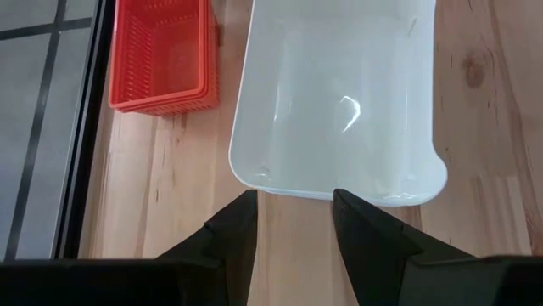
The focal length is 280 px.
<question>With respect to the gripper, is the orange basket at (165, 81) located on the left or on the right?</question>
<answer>Left.</answer>
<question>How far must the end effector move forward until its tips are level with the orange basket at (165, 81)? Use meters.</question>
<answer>Approximately 0.288 m.</answer>
